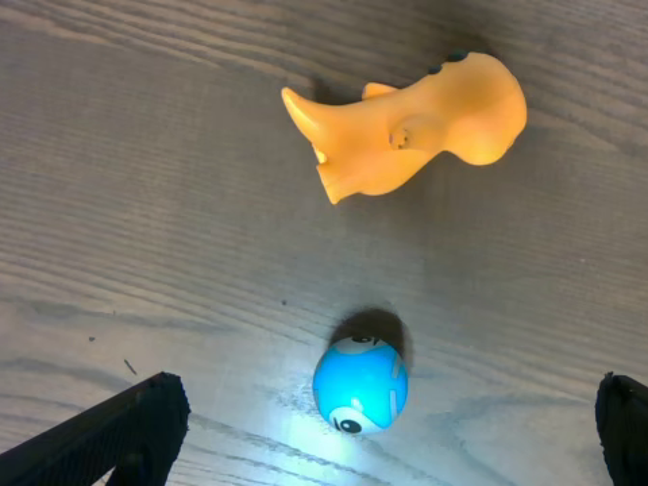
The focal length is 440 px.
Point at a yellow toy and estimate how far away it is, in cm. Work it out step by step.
Pixel: (456, 114)
Edges: (311, 145), (524, 102)
Span in pixels = √((524 - 311)² + (145 - 102)²) = 217 px
Physical span ≈ 13.1 cm
Distance = focal length × physical span / span in pixels = 440 × 13.1 / 217 = 26.6 cm
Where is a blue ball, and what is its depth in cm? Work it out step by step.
Pixel: (361, 373)
Edges: (360, 338), (360, 434)
Span in pixels = 434 - 338 = 96 px
Physical span ≈ 5.5 cm
Distance = focal length × physical span / span in pixels = 440 × 5.5 / 96 = 25.2 cm
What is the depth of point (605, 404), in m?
0.093
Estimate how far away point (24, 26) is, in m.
0.315
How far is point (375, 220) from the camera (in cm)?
31.2
